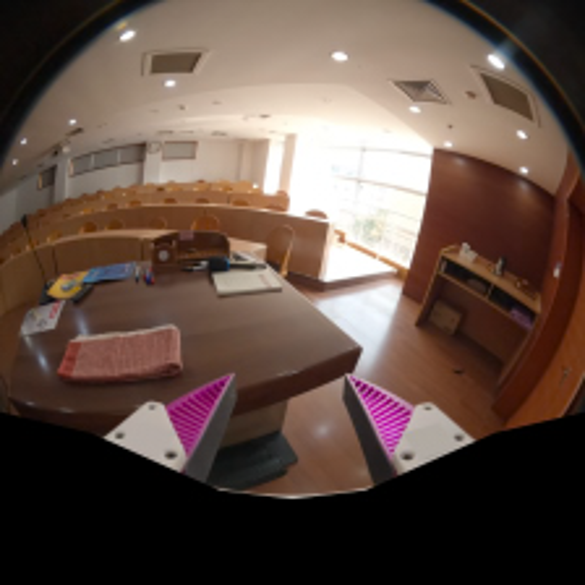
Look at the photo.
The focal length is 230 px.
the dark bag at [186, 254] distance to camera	1.02 meters.
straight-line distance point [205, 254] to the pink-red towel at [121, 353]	0.71 meters.
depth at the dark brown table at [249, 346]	0.59 meters.
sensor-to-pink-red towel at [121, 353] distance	0.43 meters.
